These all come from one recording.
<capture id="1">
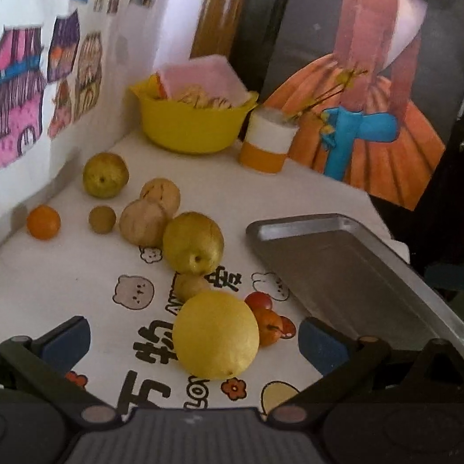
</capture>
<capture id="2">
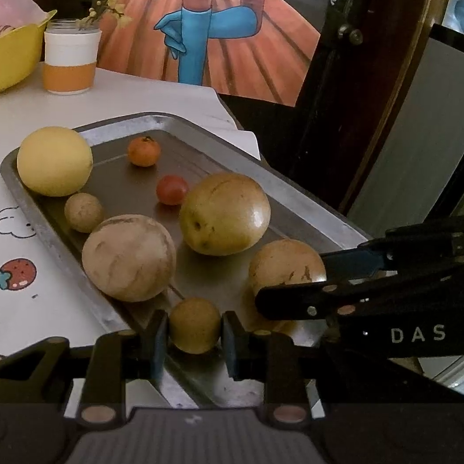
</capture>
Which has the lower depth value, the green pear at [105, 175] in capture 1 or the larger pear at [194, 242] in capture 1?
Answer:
The larger pear
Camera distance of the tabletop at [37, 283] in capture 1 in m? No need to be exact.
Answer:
0.24 m
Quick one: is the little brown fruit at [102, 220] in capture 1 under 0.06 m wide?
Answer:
Yes
